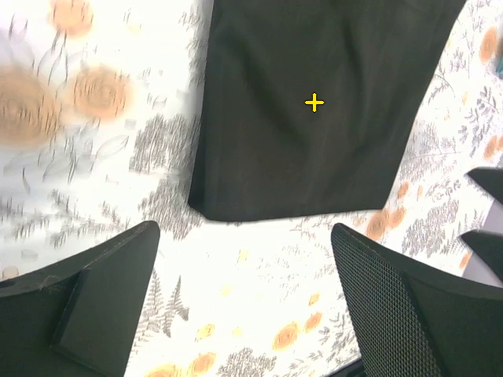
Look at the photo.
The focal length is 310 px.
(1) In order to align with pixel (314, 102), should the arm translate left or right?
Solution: right
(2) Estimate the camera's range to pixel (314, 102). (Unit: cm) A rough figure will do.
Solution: 22 cm
